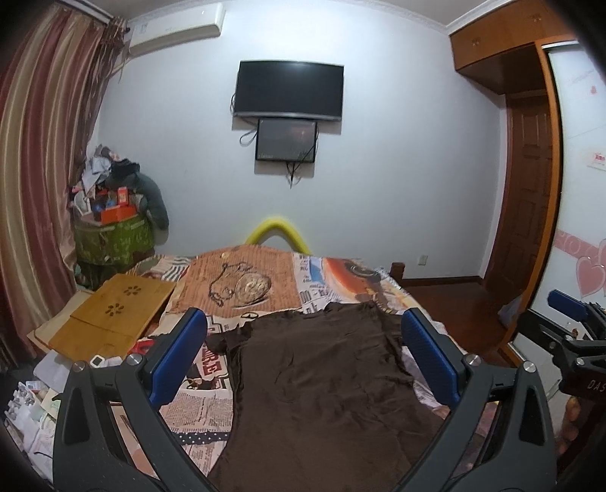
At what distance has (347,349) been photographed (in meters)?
0.44

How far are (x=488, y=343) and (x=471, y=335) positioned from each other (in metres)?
0.16

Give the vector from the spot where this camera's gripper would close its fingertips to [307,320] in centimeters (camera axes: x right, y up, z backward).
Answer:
(0.8, -15.7, -43.9)

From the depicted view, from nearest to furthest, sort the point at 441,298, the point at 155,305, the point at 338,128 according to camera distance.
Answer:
the point at 155,305 → the point at 338,128 → the point at 441,298

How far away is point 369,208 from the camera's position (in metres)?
1.69

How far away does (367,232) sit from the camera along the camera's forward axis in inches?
68.99

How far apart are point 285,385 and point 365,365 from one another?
0.17 meters

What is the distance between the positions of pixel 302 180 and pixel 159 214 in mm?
1091

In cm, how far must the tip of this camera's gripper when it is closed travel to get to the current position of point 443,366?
8.3

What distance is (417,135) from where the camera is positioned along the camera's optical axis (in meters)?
1.53

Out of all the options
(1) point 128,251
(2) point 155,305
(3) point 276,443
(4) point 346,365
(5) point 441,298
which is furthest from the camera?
(5) point 441,298

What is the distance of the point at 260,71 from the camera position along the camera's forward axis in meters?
1.26

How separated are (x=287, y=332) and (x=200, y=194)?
140.8 cm

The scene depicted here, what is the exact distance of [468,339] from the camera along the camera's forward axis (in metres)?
1.23

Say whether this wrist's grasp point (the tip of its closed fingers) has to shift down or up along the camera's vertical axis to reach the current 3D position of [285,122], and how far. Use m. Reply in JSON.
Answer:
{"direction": "up", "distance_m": 0.840}

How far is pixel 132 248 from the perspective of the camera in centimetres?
128.0

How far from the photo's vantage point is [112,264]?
1201 millimetres

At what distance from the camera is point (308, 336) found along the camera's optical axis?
0.49 meters

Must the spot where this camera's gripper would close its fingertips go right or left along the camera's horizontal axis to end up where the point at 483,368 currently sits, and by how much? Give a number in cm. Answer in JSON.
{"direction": "right", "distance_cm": 6.7}

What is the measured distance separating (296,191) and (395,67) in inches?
51.47

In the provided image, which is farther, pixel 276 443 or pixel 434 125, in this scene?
pixel 434 125

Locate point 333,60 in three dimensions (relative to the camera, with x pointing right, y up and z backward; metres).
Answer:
(0.219, 1.357, -1.311)

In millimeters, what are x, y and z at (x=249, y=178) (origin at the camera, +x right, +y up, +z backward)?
(-387, 467, -1567)

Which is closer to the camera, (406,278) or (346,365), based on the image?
(346,365)

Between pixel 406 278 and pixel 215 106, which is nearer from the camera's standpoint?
pixel 215 106

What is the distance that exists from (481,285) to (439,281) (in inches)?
23.19

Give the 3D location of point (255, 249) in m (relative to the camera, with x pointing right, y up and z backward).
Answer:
(-0.209, -0.019, -0.997)
